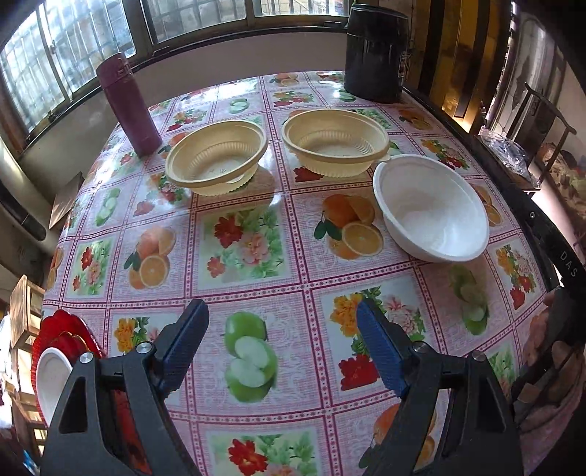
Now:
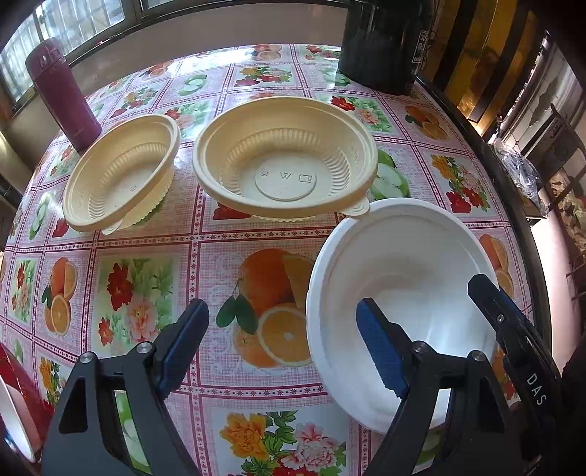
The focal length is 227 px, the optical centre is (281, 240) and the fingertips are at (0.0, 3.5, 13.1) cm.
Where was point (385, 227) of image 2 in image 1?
[400, 170]
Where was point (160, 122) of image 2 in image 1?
[242, 125]
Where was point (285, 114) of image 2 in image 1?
[325, 120]
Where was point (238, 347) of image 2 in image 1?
[332, 249]
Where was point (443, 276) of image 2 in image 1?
[445, 202]
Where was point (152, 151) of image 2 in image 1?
[232, 147]
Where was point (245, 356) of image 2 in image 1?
[338, 254]
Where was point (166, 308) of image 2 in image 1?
[275, 235]
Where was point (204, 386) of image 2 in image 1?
[313, 281]
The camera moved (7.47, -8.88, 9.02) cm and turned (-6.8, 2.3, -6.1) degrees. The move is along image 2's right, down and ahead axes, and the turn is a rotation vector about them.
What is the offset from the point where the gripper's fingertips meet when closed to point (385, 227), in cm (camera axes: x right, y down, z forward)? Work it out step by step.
Match in image 1: (400, 170)
Lens distortion: too large to triangulate
Estimated depth ≈ 14.0 cm
Right of the camera ≈ 6.9 cm
Down from the camera ≈ -0.8 cm
From the fingertips = (right, down, depth) − fingertips = (6.9, -0.8, 14.0) − (0.0, 3.5, 13.1) = (6.9, -4.3, 0.9) cm
Between the fingers? no
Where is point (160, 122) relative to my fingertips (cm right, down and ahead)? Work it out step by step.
Match in image 1: (242, 125)
Lens distortion: too large to triangulate
Estimated depth ≈ 18.6 cm
Right of the camera ≈ -12.4 cm
Down from the camera ≈ -12.1 cm
From the fingertips = (right, down, depth) − fingertips = (-12.4, -12.1, 18.6) − (0.0, 3.5, 13.1) = (-12.4, -15.6, 5.5) cm
Between the fingers? no
